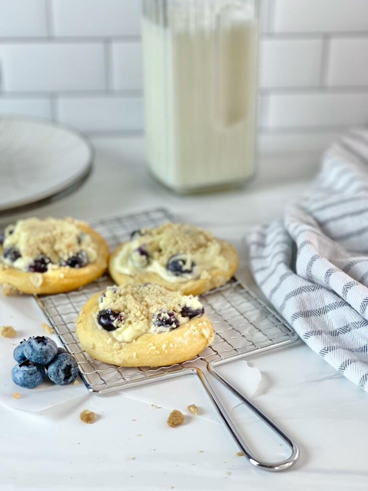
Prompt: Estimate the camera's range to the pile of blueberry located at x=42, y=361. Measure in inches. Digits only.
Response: 19.2

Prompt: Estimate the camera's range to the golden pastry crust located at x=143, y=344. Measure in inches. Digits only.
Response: 19.5

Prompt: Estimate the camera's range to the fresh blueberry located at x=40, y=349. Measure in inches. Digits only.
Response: 19.1

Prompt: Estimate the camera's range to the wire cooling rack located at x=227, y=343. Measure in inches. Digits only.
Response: 20.5

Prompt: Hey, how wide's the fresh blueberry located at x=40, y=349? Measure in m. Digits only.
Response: 0.017

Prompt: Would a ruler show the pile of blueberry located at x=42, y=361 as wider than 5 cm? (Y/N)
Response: N

